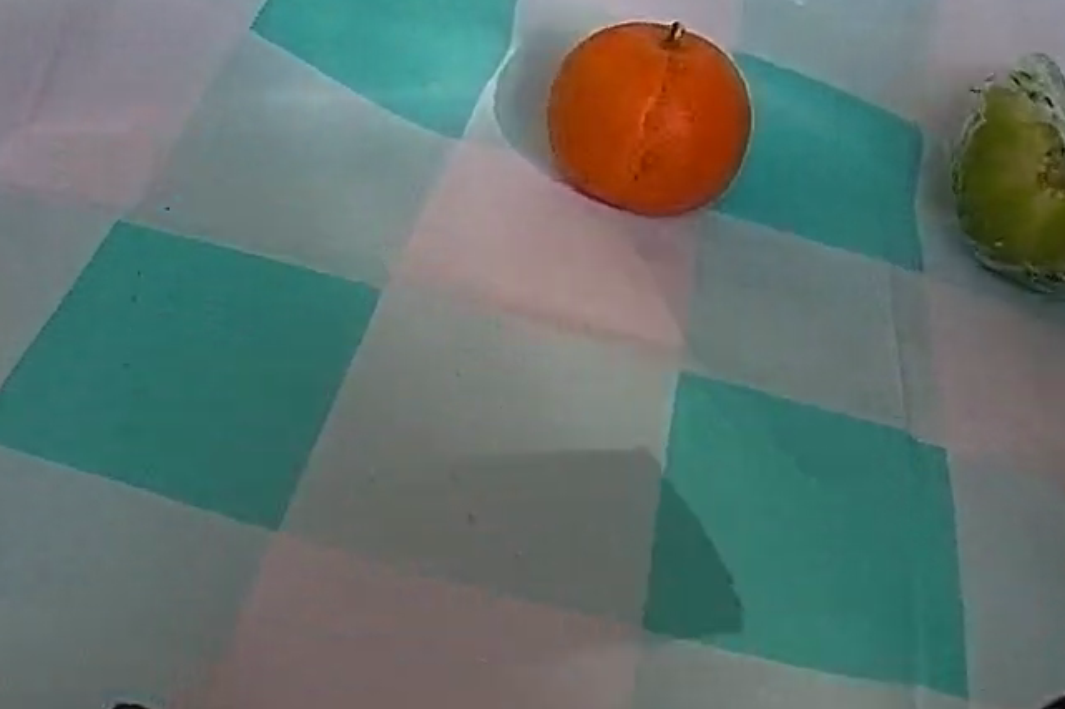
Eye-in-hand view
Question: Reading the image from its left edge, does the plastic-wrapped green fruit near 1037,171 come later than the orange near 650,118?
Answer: yes

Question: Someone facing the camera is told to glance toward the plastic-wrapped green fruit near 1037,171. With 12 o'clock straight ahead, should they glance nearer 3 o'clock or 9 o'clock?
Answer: 9 o'clock

